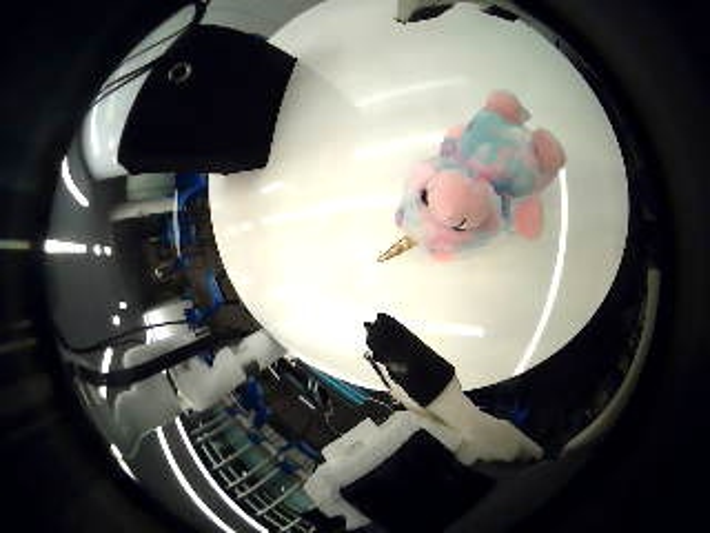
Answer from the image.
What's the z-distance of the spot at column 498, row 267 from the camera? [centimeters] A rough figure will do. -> Approximately 13 centimeters
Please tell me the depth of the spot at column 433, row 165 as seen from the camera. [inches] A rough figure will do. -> Approximately 4 inches
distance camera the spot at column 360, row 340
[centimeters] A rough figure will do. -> Approximately 23 centimeters
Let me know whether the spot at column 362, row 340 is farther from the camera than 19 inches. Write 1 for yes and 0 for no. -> 0
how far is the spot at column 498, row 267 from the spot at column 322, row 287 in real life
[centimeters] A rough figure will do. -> Approximately 23 centimeters
